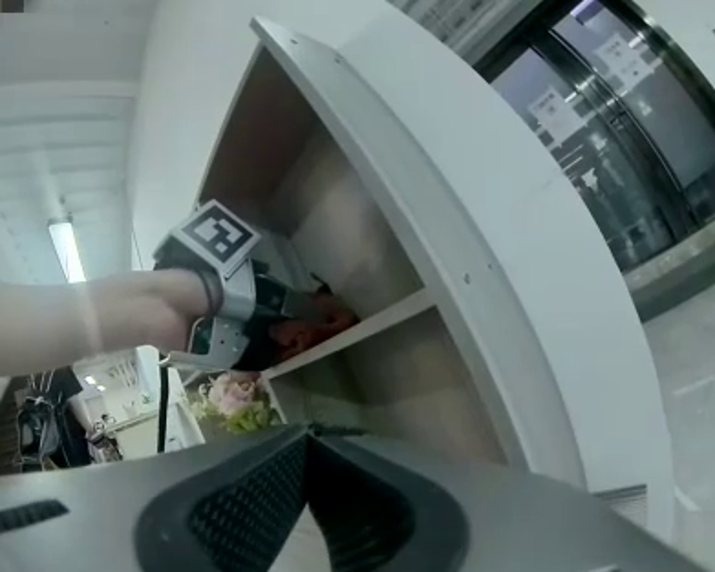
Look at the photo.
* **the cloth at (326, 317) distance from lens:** 12.9 inches
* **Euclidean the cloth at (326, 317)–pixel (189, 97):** 33.3 inches
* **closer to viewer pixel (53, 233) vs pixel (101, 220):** pixel (53, 233)
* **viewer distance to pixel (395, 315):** 7.2 inches
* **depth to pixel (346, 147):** 7.1 inches
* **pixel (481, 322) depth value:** 6.6 inches
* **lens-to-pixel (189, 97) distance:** 25.7 inches
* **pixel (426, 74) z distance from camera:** 10.0 inches
